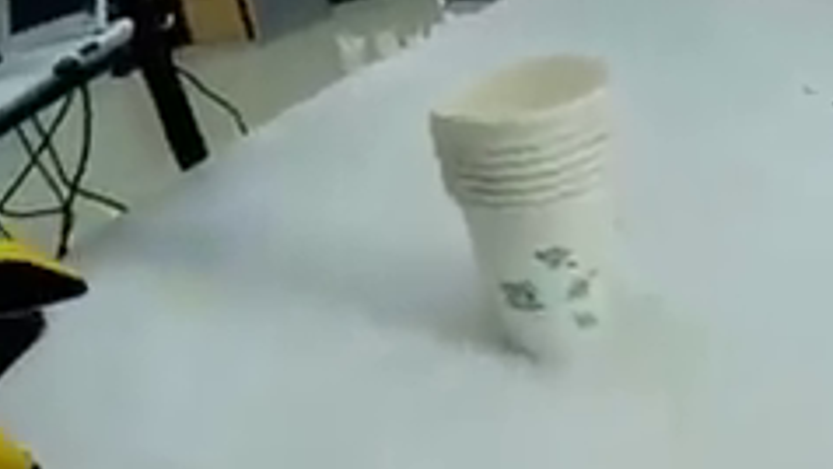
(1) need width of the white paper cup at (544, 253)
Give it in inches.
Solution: 2.2 in
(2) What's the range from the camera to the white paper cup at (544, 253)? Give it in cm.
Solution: 28.8 cm
